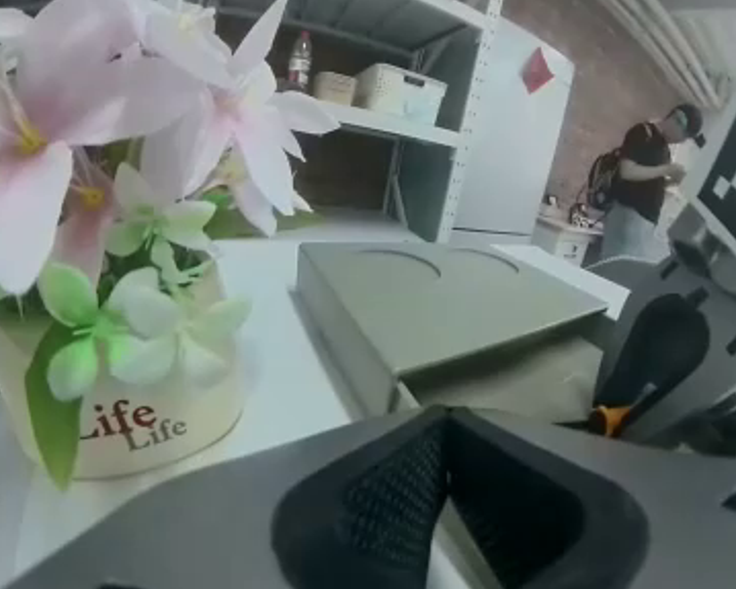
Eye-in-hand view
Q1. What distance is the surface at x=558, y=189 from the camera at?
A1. About 203.2 cm from the camera.

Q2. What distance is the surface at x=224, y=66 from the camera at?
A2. About 7.9 cm from the camera.

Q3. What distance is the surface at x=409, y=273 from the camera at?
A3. About 25.0 cm from the camera.

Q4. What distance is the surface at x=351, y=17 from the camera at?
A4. About 95.0 cm from the camera.

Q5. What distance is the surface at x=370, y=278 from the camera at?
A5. About 23.3 cm from the camera.

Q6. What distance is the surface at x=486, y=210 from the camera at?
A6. About 119.0 cm from the camera.

